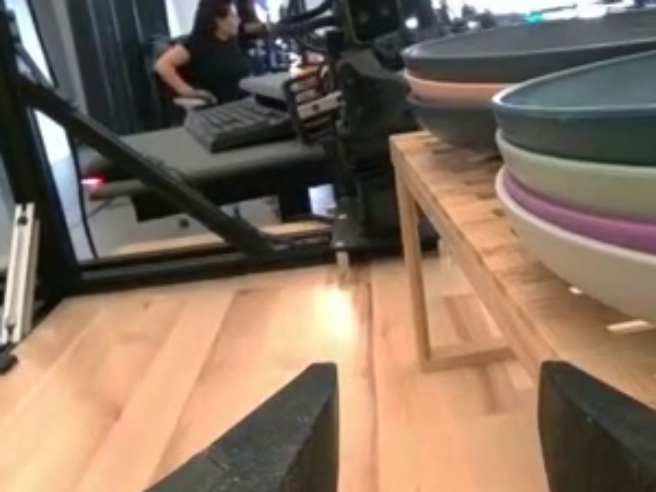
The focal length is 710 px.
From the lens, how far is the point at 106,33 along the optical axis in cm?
491.1

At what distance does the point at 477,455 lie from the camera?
1.319ft

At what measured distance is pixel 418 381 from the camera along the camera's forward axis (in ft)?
1.629

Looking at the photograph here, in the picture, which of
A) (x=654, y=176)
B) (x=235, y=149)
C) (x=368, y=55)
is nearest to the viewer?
(x=654, y=176)

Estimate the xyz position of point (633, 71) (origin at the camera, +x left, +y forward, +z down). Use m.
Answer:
(-0.107, 0.243, -0.061)

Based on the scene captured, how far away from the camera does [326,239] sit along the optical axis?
30.29 inches

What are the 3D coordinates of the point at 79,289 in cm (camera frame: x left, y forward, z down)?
(26.7, 79.0, 4.8)

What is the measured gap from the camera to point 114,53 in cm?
496.2

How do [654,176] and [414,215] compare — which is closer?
[654,176]

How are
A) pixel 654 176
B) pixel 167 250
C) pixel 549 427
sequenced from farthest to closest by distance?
pixel 167 250, pixel 654 176, pixel 549 427

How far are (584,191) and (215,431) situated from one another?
381 millimetres

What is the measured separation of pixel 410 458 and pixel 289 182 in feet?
2.283

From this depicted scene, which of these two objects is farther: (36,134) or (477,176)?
(36,134)

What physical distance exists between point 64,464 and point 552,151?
412mm

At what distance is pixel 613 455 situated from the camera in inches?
3.04

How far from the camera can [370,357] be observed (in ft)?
1.776

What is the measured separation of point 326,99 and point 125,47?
15.869 feet

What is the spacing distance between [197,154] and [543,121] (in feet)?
3.464

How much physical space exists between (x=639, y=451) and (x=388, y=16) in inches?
21.72

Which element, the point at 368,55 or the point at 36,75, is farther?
the point at 36,75

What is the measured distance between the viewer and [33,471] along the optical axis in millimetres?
463

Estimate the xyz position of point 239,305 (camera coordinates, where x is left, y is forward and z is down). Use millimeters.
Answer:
(83, 690, 57)

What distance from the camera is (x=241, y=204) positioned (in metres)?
1.073
